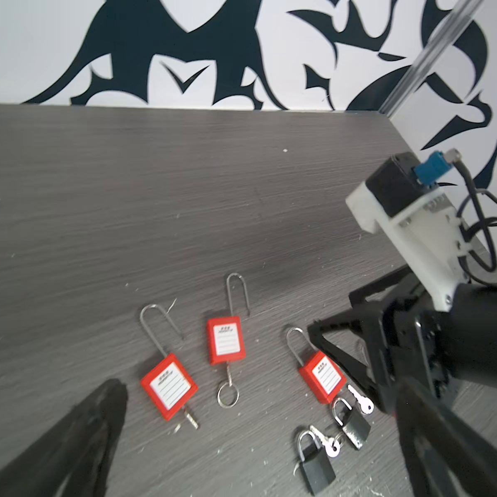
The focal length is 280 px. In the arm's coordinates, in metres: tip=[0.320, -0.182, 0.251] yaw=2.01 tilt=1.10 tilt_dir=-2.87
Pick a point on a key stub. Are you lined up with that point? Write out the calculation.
Key stub: pixel (190, 419)
Going straight down, the gripper lands at: (179, 430)
Gap right in the image ~ 0.010 m
Gap up in the image ~ 0.009 m
Image right, in the arm's axes = (cos(yaw), sin(yaw)) = (cos(2.01), sin(2.01)) = (-0.425, 0.905)
Image up, in the arm's axes = (-sin(yaw), cos(yaw)) = (-0.905, -0.425)
Move = gap right * image right + gap up * image up = 0.010 * (-0.425, 0.905) + 0.009 * (-0.905, -0.425) = (-0.012, 0.005) m
New position = tip + move = (0.320, -0.182) + (-0.012, 0.005) = (0.308, -0.177) m
Distance to move = sqrt((-0.012)**2 + 0.005**2) = 0.013 m
Lined up (within 0.02 m)? 0.013 < 0.02, so yes
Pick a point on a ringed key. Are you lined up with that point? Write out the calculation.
Ringed key: pixel (227, 394)
Going straight down, the gripper lands at: (179, 430)
Gap right in the image ~ 0.049 m
Gap up in the image ~ 0.032 m
Image right, in the arm's axes = (cos(yaw), sin(yaw)) = (cos(2.01), sin(2.01)) = (-0.425, 0.905)
Image up, in the arm's axes = (-sin(yaw), cos(yaw)) = (-0.905, -0.425)
Move = gap right * image right + gap up * image up = 0.049 * (-0.425, 0.905) + 0.032 * (-0.905, -0.425) = (-0.050, 0.031) m
New position = tip + move = (0.320, -0.182) + (-0.050, 0.031) = (0.270, -0.151) m
Distance to move = sqrt((-0.050)**2 + 0.031**2) = 0.059 m
Lined up (within 0.02 m)? 0.059 >= 0.02, so no
